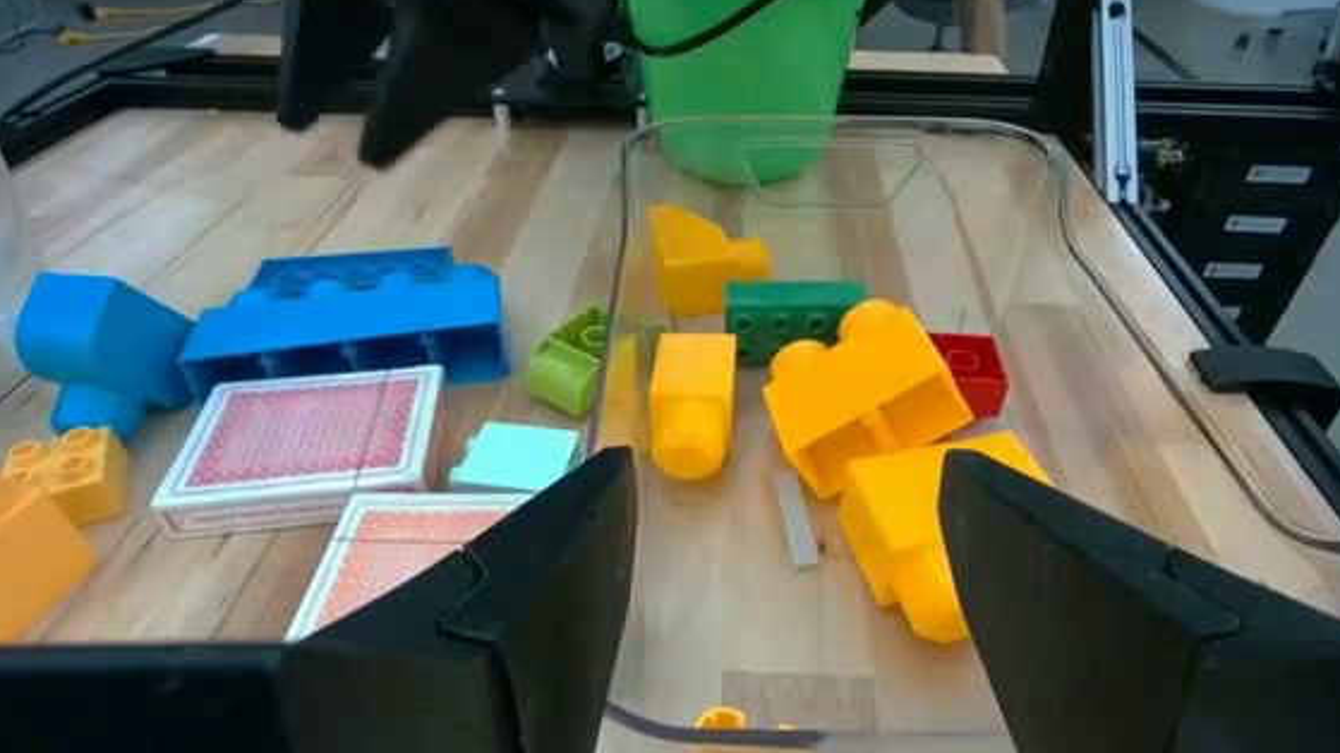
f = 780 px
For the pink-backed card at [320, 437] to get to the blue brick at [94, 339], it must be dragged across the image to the left.
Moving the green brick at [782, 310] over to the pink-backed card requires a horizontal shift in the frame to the left.
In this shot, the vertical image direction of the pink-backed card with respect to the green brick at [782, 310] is down.
